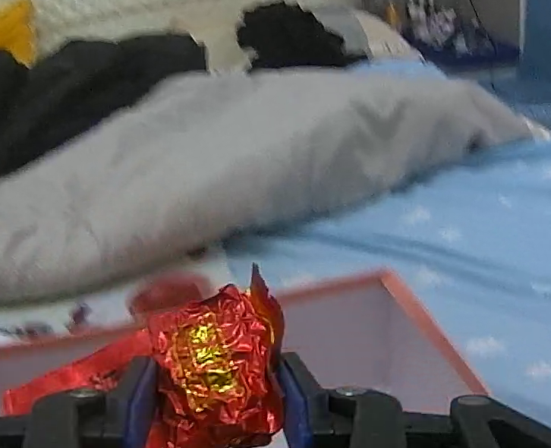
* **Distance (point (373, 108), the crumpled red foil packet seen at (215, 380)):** 65.9 cm
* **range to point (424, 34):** 188.8 cm
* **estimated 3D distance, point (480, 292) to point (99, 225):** 42.8 cm
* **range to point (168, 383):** 12.9 cm
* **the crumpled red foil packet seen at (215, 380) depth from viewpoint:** 12.9 cm
